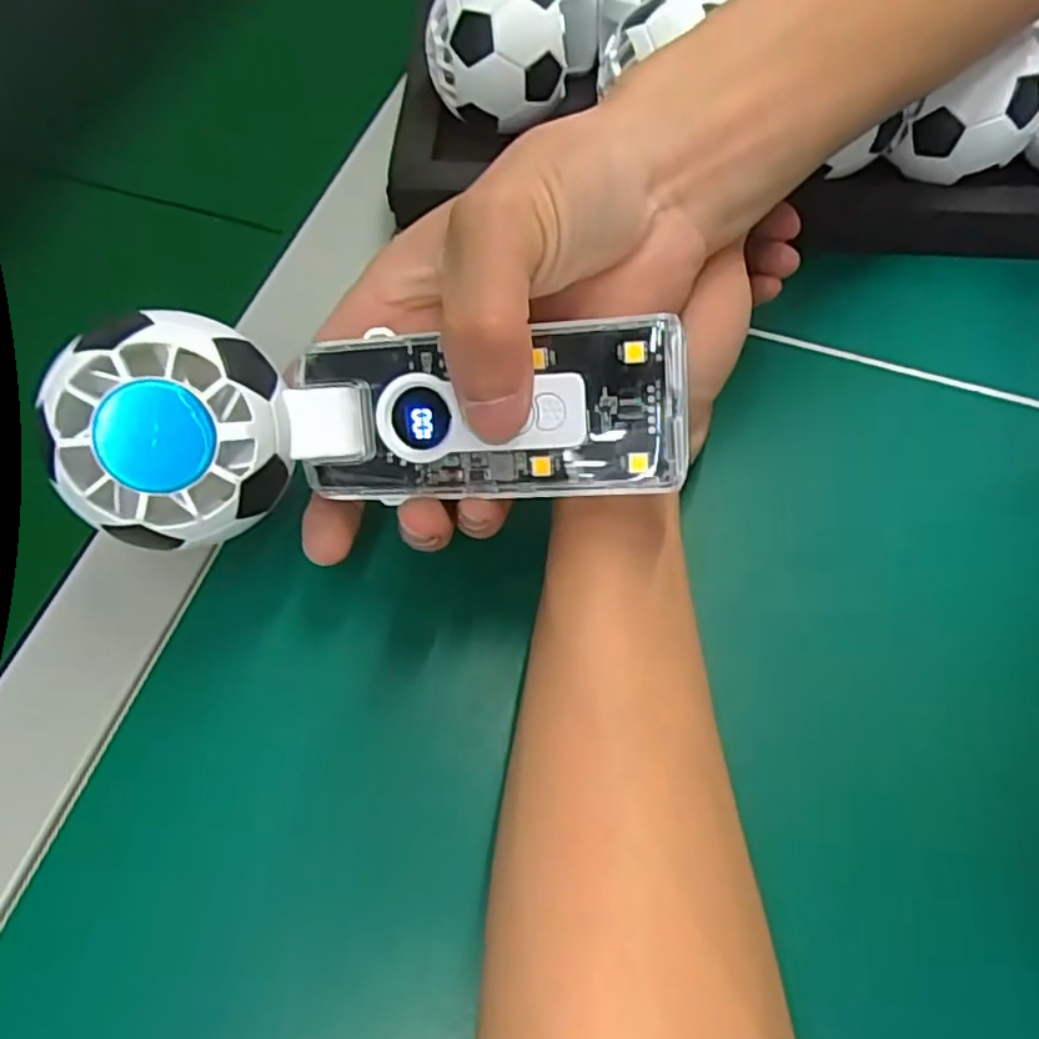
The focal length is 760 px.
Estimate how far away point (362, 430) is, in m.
0.182
